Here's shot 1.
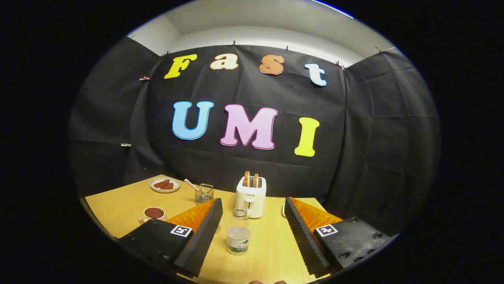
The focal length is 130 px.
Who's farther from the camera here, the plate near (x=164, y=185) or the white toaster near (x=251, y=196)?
The plate
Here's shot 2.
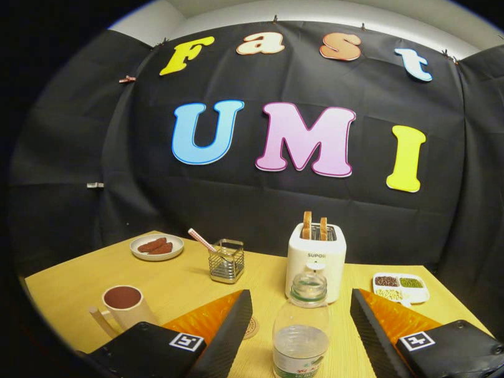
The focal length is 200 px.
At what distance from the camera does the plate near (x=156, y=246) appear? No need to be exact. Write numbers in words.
Sixty-four centimetres
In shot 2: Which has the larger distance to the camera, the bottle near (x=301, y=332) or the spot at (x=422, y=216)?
The spot at (x=422, y=216)
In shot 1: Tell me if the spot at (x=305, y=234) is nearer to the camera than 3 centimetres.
No
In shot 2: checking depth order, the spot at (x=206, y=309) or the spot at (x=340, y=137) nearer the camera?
The spot at (x=206, y=309)
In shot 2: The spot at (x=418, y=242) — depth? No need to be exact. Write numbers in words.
Fifty-eight centimetres
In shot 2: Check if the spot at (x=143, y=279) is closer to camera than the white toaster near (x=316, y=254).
No
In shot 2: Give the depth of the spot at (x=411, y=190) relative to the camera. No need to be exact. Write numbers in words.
Fifty-nine centimetres
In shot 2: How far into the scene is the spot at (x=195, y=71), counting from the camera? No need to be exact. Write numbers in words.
Eighty-six centimetres
